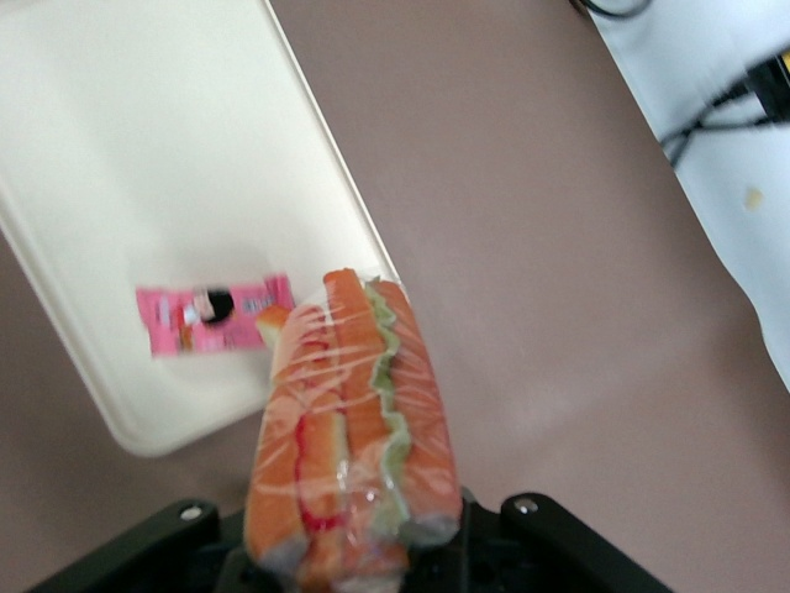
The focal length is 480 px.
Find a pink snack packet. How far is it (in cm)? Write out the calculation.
Location: (212, 318)
Edges: (213, 287), (219, 350)
Apparent size = sqrt((219 - 213)^2 + (350 - 287)^2) = 63 px
Real size ≈ 4.8 cm
Distance from the camera = focal length * real size / apparent size = 480 * 4.8 / 63 = 36.6 cm
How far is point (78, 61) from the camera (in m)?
0.376
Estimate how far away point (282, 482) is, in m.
0.097
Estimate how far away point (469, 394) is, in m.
0.417
